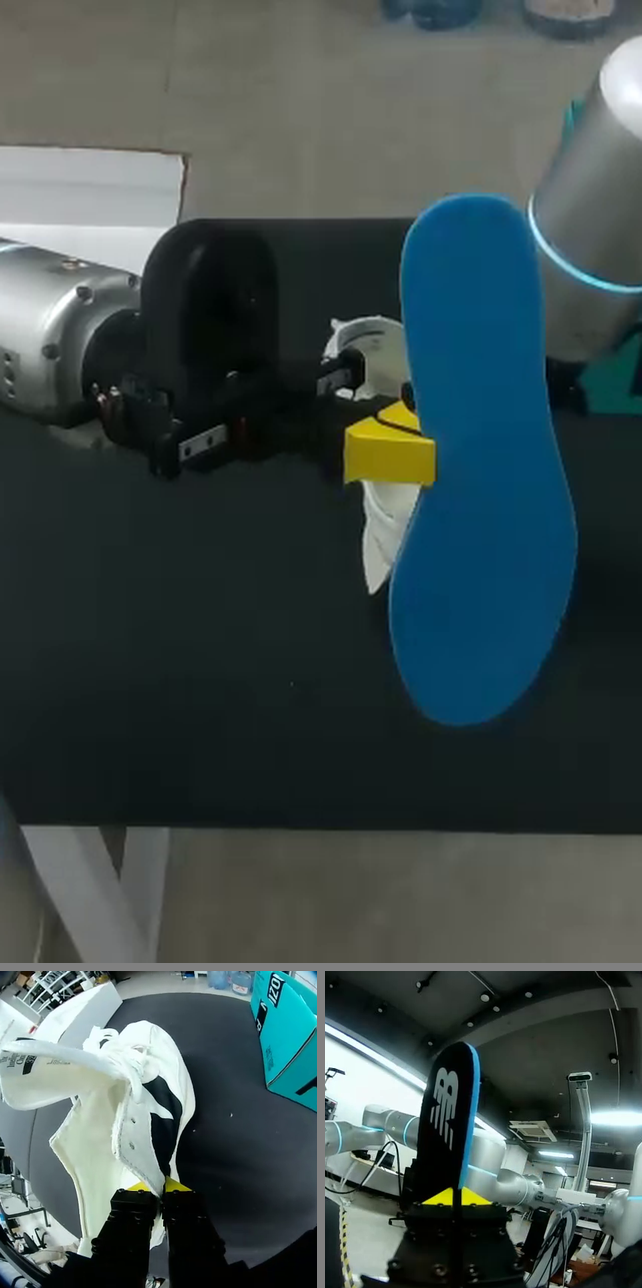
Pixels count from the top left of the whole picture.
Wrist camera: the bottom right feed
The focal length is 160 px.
3D dist the spot at (x=494, y=1184) to the spot at (x=342, y=1020) (meters) ... 3.50
3D dist the spot at (x=337, y=1053) to the spot at (x=389, y=1168) (meters) ... 2.53
3D dist the spot at (x=553, y=1098) to the spot at (x=433, y=1031) (meters) ... 2.76
the spot at (x=337, y=1053) distance to camera (meters) ... 1.76
the spot at (x=553, y=1098) z-depth (meters) ... 3.20
farther one between the spot at (x=342, y=1020) and the spot at (x=494, y=1184) ... spot at (x=342, y=1020)
depth of the spot at (x=502, y=1046) (meters) ... 2.45
the spot at (x=433, y=1031) observed depth (meters) ... 2.37
